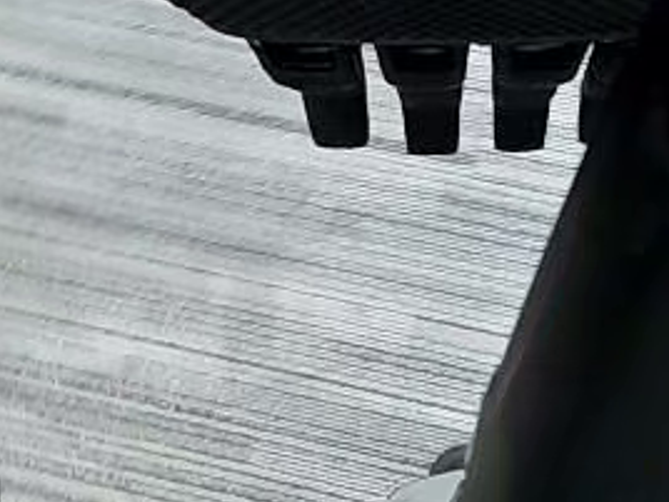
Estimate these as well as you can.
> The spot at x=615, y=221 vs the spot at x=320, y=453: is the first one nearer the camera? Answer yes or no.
Yes
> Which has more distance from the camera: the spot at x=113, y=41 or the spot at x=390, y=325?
Comparing the spot at x=390, y=325 with the spot at x=113, y=41, the object at greater depth is the spot at x=113, y=41.
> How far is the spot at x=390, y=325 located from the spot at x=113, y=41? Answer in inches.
The segment joining the spot at x=390, y=325 and the spot at x=113, y=41 has a length of 13.8 in.
